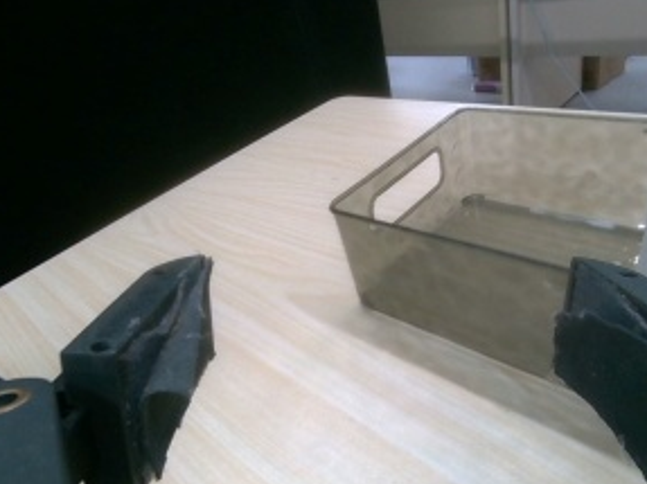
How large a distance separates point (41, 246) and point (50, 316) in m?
0.93

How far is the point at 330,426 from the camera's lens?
25.5 cm

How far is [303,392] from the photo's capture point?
278 mm

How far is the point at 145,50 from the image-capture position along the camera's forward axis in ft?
4.17

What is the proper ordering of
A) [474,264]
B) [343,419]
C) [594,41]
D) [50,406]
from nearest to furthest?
[50,406] → [474,264] → [343,419] → [594,41]

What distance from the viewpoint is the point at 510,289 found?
8.72 inches

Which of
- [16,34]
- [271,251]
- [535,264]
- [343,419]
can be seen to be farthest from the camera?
[16,34]

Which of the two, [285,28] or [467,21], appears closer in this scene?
[285,28]

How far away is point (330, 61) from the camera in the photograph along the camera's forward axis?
1.52 m

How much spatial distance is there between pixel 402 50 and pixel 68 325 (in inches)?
71.84

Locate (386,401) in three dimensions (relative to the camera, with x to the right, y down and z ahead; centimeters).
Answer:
(3.4, 8.5, 25.8)

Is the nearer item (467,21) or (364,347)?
(364,347)

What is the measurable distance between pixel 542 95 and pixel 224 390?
1.73m

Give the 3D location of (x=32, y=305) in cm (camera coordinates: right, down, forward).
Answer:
(-25.6, 5.6, 43.5)

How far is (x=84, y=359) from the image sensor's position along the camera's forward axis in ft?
0.22

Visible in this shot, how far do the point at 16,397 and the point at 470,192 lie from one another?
37.2cm

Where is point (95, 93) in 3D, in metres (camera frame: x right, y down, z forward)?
(-0.555, -0.363, 1.216)

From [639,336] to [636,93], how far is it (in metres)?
2.25

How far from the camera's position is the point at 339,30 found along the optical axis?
1.43 m

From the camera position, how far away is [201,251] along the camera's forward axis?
17.31 inches

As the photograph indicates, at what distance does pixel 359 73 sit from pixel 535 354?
1.35m

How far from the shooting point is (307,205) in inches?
18.14

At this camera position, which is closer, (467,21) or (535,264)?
(535,264)
